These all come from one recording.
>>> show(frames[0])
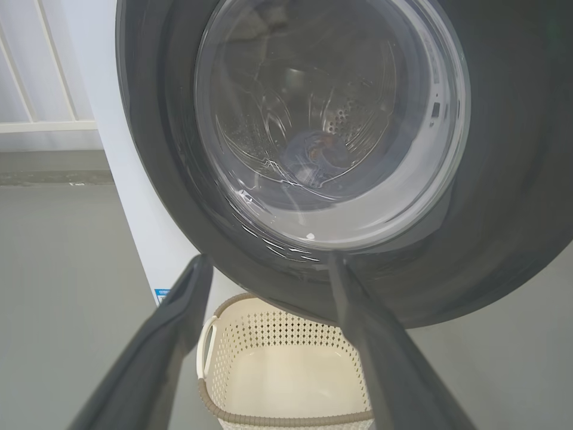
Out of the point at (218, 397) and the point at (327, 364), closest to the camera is the point at (218, 397).
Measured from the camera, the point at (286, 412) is 47.3 cm away.
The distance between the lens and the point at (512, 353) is 56.0 cm.
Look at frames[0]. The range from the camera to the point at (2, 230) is 79.2 cm.
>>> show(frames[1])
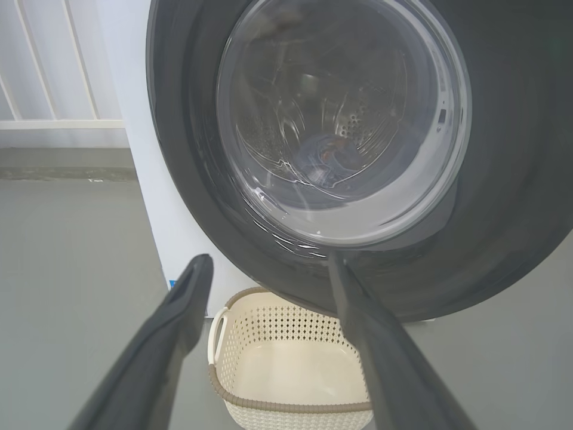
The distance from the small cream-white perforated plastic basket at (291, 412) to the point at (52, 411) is 41.4 cm.
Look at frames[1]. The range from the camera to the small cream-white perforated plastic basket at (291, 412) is 35.4 cm.
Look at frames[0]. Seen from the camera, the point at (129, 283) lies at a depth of 67.2 cm.
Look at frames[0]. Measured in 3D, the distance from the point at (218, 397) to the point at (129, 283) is 37.3 cm.
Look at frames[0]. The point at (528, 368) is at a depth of 53.4 cm.
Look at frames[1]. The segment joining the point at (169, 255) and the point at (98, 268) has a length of 34.3 cm.
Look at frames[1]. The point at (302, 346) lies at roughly 57.8 cm from the camera.
